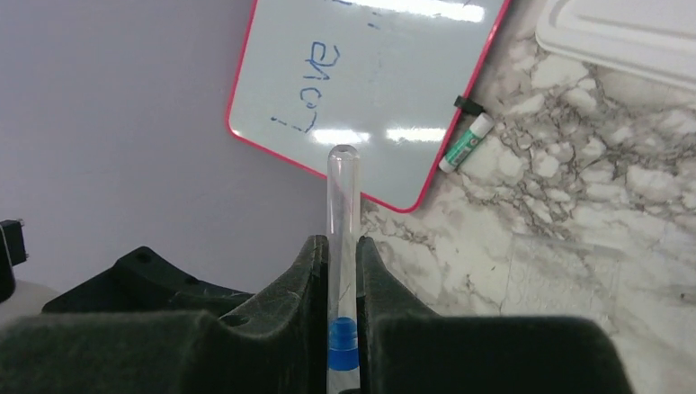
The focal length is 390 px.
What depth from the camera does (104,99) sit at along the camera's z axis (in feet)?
1.638

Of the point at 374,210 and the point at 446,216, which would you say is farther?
the point at 374,210

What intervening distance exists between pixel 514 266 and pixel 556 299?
5.1 centimetres

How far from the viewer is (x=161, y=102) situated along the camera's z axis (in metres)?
0.526

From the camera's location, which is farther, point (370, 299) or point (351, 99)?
point (351, 99)

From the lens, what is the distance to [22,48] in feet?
1.490

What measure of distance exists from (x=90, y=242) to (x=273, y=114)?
1.008ft

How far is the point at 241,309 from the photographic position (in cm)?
8.2

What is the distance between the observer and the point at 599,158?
328 millimetres

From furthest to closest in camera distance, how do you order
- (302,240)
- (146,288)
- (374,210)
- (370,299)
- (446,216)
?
1. (302,240)
2. (374,210)
3. (446,216)
4. (146,288)
5. (370,299)

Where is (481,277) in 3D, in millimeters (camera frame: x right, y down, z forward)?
(144, 87, 416)

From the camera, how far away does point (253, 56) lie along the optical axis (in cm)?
52.1

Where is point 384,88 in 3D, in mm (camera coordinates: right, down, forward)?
(45, -133, 477)

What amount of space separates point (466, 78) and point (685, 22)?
20.1 cm

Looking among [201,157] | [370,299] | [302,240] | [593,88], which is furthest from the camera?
[302,240]

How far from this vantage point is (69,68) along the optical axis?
476 mm

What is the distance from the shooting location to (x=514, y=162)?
1.324 ft

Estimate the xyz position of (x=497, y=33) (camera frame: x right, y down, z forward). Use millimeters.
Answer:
(176, -192, 451)

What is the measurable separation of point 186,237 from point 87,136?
0.186 meters

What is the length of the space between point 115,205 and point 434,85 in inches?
17.80

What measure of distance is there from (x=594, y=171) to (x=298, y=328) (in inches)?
13.69

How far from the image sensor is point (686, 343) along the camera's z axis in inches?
10.12

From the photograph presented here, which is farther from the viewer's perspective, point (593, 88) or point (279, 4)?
point (279, 4)
